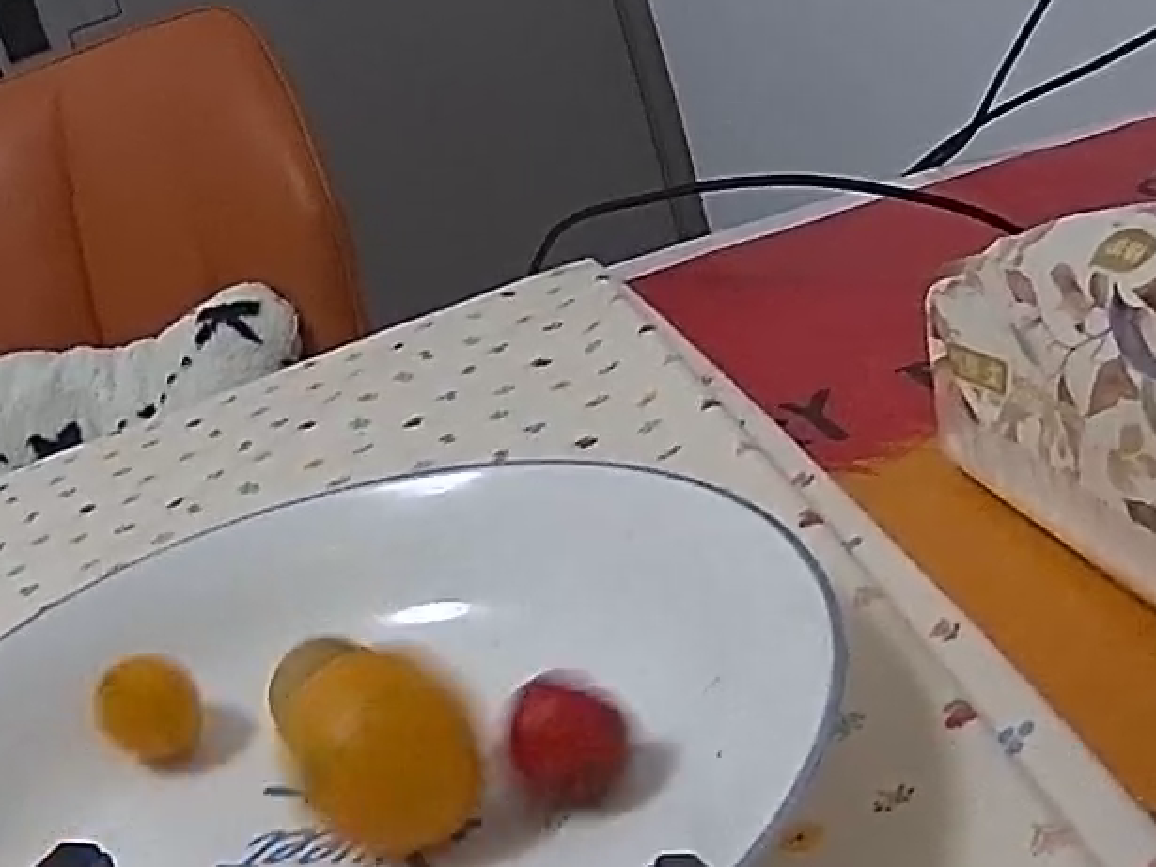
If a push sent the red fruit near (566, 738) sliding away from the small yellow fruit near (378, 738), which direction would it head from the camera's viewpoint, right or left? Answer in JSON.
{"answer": "right"}

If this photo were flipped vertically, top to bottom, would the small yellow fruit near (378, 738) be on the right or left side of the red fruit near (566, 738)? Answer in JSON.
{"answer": "left"}

